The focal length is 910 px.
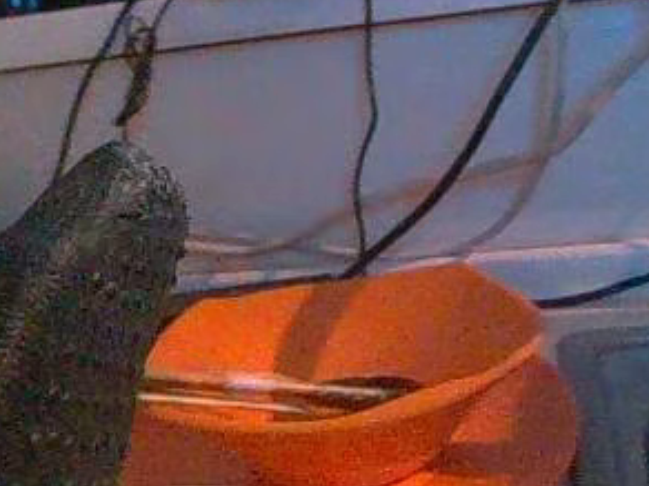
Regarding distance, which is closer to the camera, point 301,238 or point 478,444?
point 478,444

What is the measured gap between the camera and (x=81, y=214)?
0.082 metres

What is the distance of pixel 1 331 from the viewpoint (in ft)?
0.225

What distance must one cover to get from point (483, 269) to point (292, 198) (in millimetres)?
134

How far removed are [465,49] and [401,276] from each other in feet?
0.505

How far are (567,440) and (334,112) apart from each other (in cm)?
26.6

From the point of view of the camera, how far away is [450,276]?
47.8 cm

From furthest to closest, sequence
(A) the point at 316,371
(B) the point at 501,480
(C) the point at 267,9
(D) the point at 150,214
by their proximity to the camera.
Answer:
(C) the point at 267,9 > (A) the point at 316,371 > (B) the point at 501,480 > (D) the point at 150,214

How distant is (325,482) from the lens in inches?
15.16

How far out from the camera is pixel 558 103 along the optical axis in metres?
0.544

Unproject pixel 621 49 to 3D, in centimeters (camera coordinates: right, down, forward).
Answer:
(18.0, -11.7, 52.6)

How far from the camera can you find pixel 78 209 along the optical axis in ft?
0.271

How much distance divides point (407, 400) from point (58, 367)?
29.6cm

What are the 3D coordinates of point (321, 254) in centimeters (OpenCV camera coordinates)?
(-0.2, 0.7, 60.0)

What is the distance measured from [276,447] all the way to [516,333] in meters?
0.127

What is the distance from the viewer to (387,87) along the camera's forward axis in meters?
0.565

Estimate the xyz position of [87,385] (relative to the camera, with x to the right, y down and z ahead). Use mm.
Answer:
(-20, 12, 79)

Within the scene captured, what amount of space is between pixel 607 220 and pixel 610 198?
0.015 m

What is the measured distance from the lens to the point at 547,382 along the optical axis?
450mm

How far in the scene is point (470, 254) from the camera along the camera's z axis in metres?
0.596

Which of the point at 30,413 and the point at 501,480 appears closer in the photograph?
the point at 30,413

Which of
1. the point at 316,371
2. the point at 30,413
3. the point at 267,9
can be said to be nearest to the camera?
the point at 30,413

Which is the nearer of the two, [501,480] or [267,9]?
[501,480]
